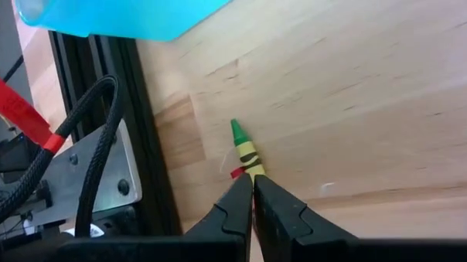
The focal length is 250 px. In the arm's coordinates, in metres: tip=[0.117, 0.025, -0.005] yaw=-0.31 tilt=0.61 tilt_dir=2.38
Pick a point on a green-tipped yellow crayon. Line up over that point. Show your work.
Green-tipped yellow crayon: pixel (244, 145)
Going straight down, the gripper lands at: (267, 178)
Offset right in the picture ≈ -0.010 m
Offset up in the picture ≈ 0.016 m
Picture right, in the arm's axes = (cos(yaw), sin(yaw)) = (cos(-0.31), sin(-0.31)) = (0.952, -0.305)
Picture up, in the arm's axes = (-sin(yaw), cos(yaw)) = (0.305, 0.952)
Move = offset right · picture right + offset up · picture up = -0.010 · (0.952, -0.305) + 0.016 · (0.305, 0.952) = (-0.005, 0.018) m
Target = tip + move = (0.117, 0.025) + (-0.005, 0.018) = (0.112, 0.043) m
Length of the move = √((-0.005)² + 0.018²) = 0.019 m
Lined up already (within 0.02 m)? 0.019 < 0.02, so yes
